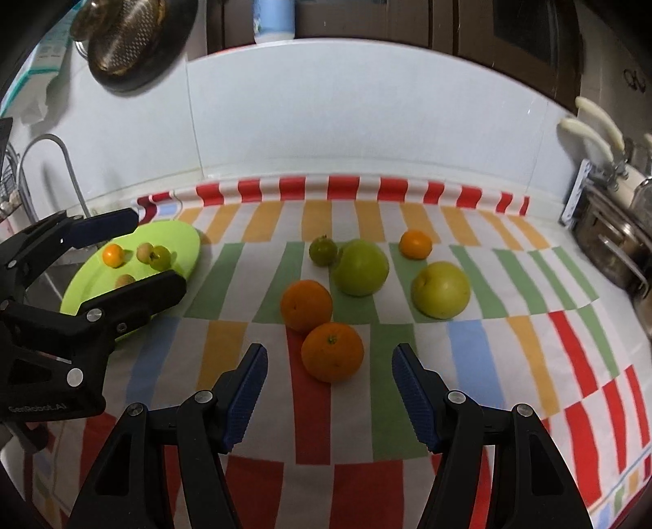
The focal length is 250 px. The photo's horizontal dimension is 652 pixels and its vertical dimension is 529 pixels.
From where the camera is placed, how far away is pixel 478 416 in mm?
61

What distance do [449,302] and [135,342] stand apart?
28.1 centimetres

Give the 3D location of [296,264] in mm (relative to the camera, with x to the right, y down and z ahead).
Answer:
(-34, -16, 258)

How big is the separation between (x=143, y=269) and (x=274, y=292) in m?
0.18

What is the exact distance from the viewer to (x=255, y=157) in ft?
1.11

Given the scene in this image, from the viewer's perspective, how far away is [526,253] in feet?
0.92

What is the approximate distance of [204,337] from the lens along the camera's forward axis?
0.19 metres

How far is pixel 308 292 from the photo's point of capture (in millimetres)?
181

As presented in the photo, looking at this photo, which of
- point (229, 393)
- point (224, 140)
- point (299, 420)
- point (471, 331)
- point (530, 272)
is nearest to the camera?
point (229, 393)

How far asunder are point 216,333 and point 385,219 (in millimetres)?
251

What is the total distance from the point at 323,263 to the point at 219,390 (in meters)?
0.18

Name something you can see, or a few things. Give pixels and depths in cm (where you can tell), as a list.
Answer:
- pan (130, 36)
- green apple (359, 267): 20.0 cm
- small green fruit (322, 251): 24.6 cm
- yellow-green pear (440, 290): 18.3 cm
- lime-green plate (179, 240): 27.2 cm
- tap (69, 171)

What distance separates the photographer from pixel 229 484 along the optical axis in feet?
0.36

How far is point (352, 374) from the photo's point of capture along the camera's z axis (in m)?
0.16

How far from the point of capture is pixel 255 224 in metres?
0.32

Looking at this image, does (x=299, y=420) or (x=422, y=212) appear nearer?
(x=299, y=420)

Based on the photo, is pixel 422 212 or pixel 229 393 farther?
pixel 422 212

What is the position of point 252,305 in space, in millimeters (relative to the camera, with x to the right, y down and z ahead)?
(-69, 23, 218)
